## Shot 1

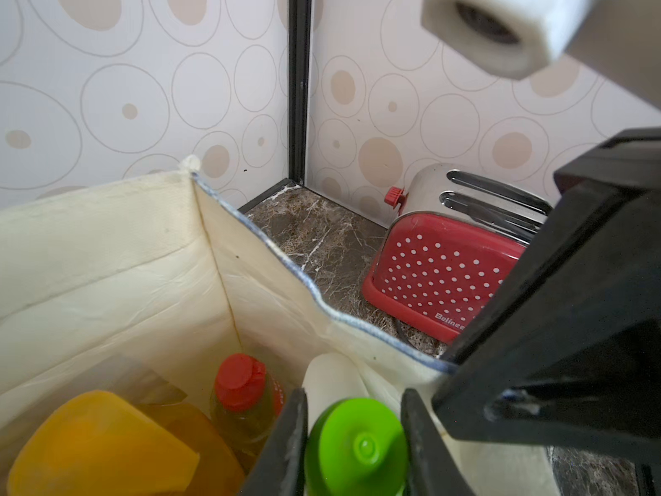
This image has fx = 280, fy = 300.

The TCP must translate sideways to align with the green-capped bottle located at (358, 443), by 0.1 centimeters right.
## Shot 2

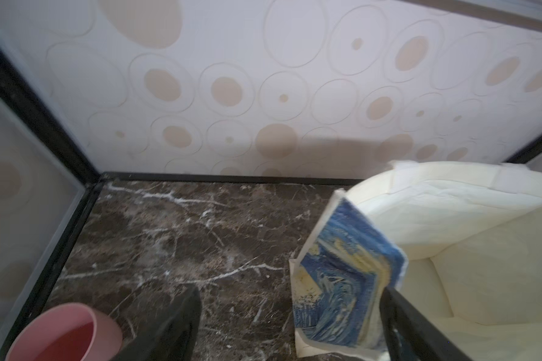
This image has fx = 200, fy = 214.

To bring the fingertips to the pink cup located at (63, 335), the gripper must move 29.6 centimeters left, 20.0 centimeters down and 9.1 centimeters forward.
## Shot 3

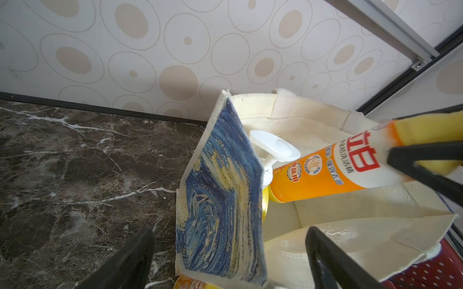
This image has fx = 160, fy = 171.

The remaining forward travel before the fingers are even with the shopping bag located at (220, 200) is 7.7 centimeters.
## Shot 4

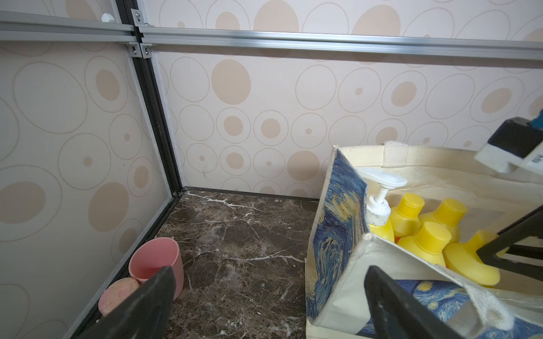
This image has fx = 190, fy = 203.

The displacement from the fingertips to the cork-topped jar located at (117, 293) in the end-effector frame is 21.8 centimeters left, 18.5 centimeters down and 10.5 centimeters forward.
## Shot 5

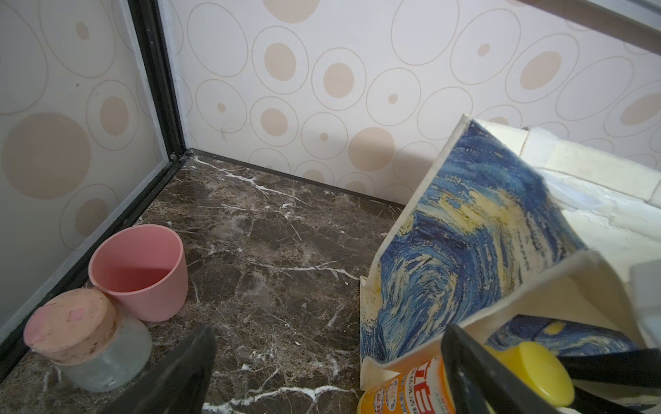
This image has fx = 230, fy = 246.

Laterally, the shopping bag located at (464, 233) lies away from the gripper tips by 11.0 centimeters right.
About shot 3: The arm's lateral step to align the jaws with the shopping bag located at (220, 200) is 1.0 centimeters left.
